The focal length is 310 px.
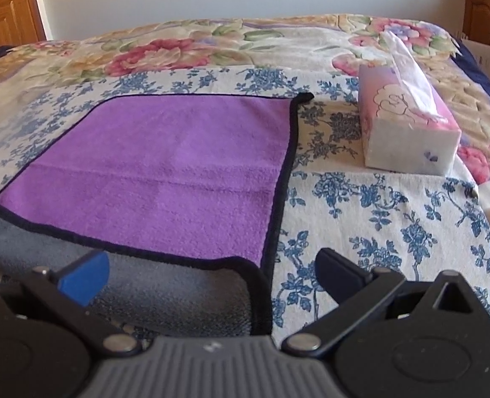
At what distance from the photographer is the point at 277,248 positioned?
21.4cm

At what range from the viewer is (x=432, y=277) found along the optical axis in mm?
187

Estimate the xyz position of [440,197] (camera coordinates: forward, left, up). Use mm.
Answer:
(244, -179, -2)

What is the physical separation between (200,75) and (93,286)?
1.410 ft

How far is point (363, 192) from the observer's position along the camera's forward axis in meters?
0.252

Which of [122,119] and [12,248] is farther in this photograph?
[122,119]

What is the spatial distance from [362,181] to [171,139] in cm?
19.7

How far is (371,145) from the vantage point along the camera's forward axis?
264 millimetres

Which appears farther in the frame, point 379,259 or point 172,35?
point 172,35

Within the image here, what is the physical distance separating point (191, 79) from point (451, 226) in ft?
1.361

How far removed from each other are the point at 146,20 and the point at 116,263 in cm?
173.3

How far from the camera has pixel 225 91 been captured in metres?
0.428

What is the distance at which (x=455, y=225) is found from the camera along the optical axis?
0.220 meters

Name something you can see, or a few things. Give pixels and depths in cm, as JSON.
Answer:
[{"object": "pink tissue box", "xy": [406, 125], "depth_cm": 24.2}]

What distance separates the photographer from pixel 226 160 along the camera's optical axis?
0.952ft

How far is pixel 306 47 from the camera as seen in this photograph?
2.073 ft

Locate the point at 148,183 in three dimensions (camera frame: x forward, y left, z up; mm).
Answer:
(266, 84, 13)

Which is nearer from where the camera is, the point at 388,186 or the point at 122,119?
the point at 388,186
